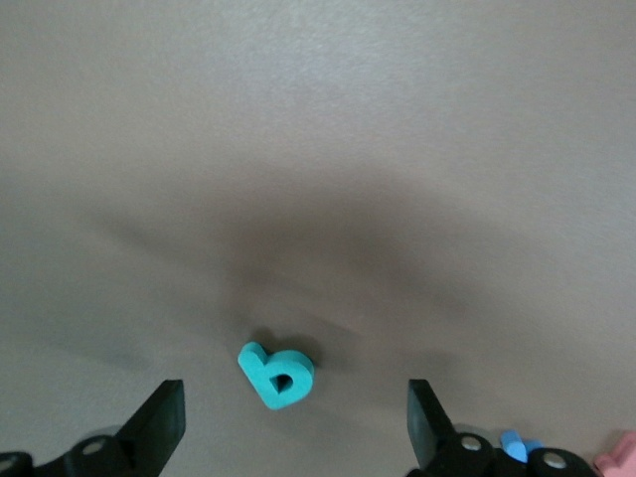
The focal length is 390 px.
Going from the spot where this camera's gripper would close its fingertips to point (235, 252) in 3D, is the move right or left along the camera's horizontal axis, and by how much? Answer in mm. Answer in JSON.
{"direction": "left", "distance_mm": 24}

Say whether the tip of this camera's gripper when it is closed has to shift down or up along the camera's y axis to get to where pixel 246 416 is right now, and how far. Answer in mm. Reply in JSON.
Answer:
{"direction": "down", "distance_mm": 19}

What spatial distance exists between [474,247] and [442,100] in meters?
0.058

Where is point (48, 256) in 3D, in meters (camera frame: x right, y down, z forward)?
(-0.112, 0.006, 0.157)

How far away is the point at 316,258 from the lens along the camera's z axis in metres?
0.156

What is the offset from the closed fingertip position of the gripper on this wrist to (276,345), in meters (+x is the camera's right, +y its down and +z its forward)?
(-0.009, -0.018, 0.003)

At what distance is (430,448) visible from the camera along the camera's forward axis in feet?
0.383

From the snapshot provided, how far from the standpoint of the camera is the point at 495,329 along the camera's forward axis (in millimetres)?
164

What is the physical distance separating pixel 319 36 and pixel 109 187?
9.7 cm

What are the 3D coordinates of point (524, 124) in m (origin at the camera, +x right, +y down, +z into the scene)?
(0.075, -0.043, 0.140)

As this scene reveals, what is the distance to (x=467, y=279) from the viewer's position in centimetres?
15.8

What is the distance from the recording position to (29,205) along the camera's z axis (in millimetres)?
151

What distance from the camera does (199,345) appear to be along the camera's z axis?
0.168m

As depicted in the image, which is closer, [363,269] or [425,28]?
[425,28]

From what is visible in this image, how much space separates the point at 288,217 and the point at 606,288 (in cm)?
13.4

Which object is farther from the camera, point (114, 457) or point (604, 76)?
point (604, 76)

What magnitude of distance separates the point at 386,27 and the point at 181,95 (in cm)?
7.6

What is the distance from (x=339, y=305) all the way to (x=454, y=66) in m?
0.101

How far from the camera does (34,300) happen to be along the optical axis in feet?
0.533

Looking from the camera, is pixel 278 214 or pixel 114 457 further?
pixel 278 214

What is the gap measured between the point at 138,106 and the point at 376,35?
89 mm

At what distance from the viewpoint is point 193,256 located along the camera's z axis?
0.156m

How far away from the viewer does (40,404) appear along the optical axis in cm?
17.7

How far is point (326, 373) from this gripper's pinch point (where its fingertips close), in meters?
0.015

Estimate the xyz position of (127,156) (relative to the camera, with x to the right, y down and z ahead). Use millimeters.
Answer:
(-73, -33, 145)
